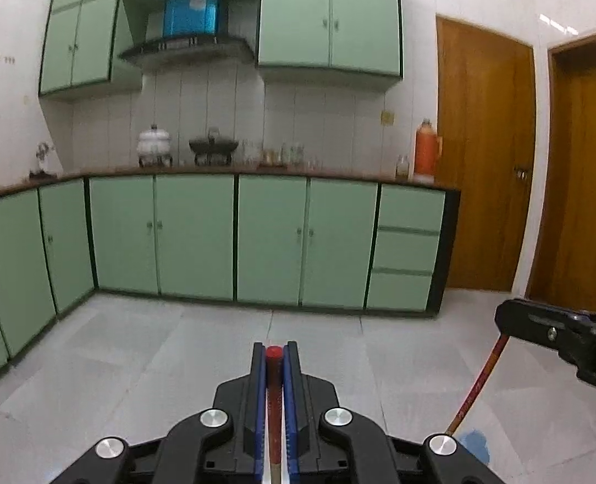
estimated depth of pixel (329, 21) - 1.5 m
camera depth of pixel (43, 201) - 1.3 m
distance between pixel (187, 90) and pixel (460, 109) - 1.9 m
3D dist pixel (16, 257) to pixel (43, 201) - 0.3 m
